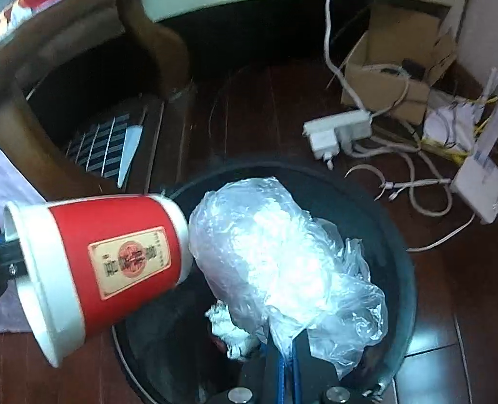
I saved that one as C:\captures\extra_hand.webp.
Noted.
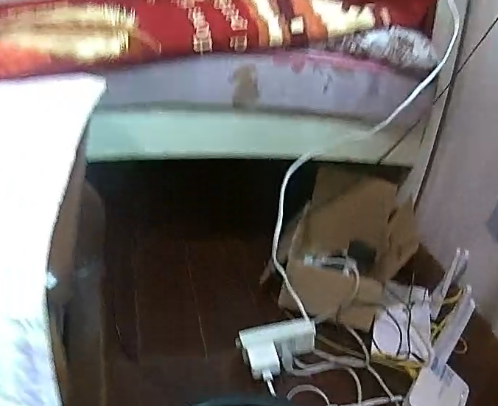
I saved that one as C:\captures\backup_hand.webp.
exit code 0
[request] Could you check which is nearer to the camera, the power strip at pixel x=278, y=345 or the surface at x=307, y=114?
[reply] the power strip at pixel x=278, y=345
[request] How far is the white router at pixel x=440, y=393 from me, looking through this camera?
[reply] 27.6in
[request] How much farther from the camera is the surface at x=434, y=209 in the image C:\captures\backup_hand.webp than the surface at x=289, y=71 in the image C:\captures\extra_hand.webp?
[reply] 8.4in
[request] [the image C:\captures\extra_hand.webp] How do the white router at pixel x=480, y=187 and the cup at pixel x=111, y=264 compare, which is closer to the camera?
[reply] the cup
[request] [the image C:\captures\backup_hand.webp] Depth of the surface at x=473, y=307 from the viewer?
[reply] 28.4in
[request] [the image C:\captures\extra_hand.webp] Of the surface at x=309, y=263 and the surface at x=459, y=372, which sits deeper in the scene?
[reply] the surface at x=459, y=372
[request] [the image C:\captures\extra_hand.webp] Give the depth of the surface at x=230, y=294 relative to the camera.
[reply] 3.8in
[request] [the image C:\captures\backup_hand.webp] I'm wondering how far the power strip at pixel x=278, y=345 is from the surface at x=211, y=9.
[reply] 24.0in
